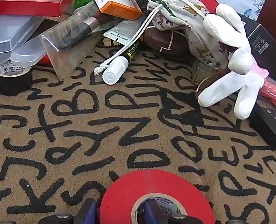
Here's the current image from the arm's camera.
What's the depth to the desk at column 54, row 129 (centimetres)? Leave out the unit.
21
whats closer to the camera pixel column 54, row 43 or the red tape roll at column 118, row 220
red tape roll at column 118, row 220
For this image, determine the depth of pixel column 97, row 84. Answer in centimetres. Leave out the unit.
27
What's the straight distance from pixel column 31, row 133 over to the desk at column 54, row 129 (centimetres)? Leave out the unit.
2
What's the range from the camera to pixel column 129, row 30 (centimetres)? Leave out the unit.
34
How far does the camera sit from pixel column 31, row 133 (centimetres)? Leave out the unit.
20
